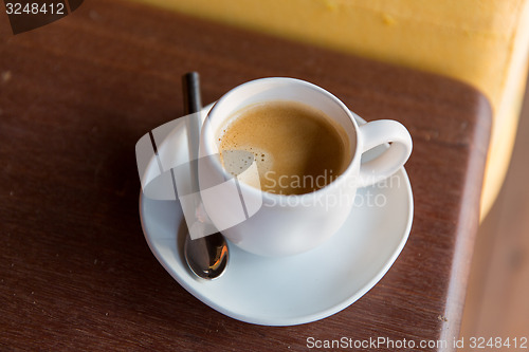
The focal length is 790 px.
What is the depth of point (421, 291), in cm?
40.4
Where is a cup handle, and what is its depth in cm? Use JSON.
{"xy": [388, 155], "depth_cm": 38.9}
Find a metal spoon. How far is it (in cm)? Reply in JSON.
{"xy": [216, 243], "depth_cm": 39.1}
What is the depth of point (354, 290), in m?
0.375
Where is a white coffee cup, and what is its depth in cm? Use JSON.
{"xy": [293, 210], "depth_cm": 35.1}
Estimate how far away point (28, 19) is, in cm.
50.6
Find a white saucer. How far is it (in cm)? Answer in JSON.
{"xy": [292, 274], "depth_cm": 38.6}
